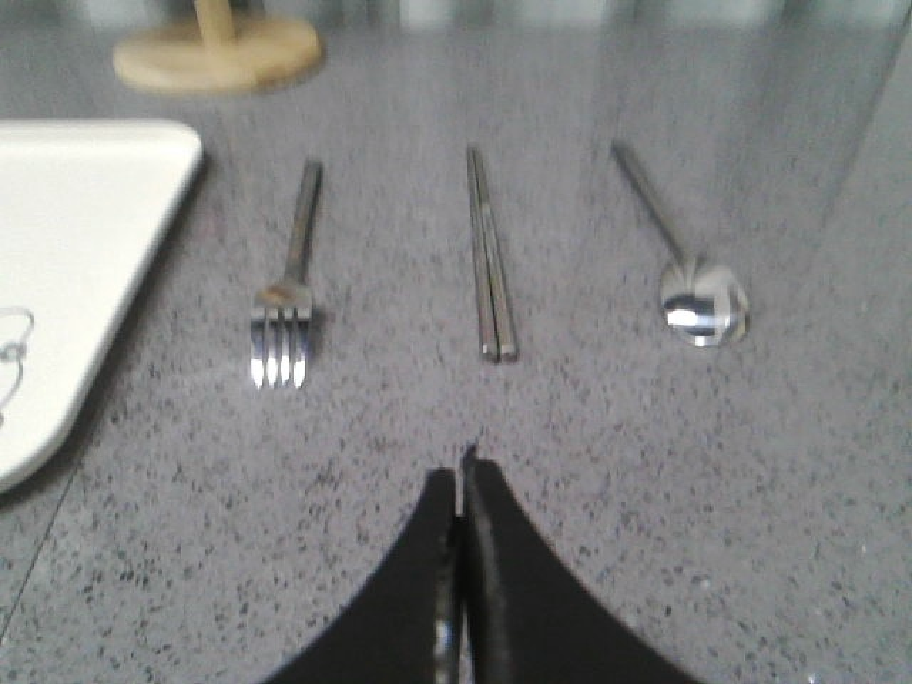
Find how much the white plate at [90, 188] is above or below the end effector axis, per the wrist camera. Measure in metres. 0.007m up
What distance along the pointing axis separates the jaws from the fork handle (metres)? 0.212m
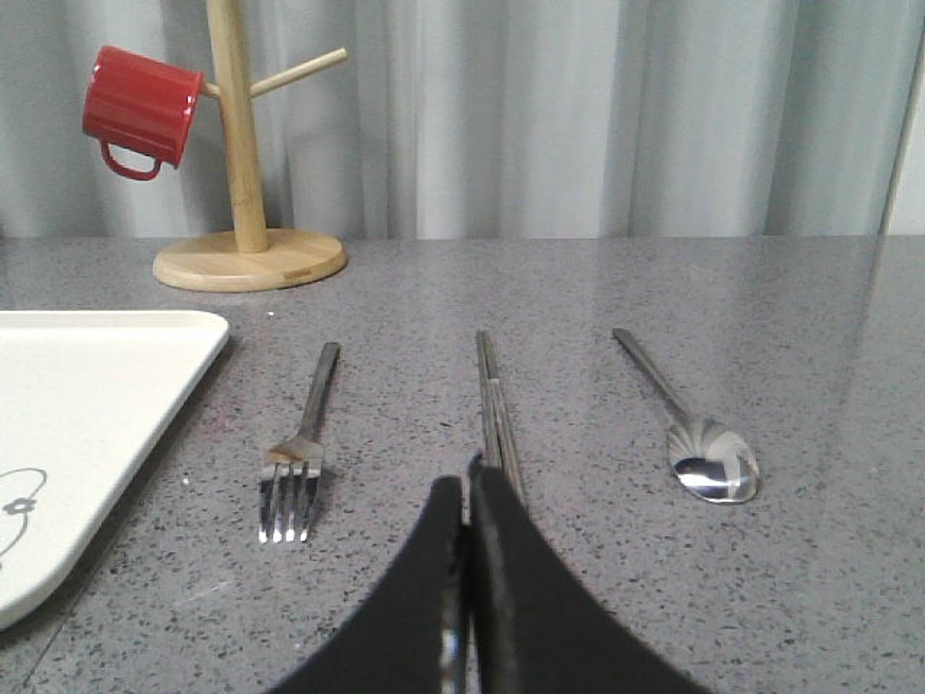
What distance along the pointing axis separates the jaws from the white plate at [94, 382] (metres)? 0.250m
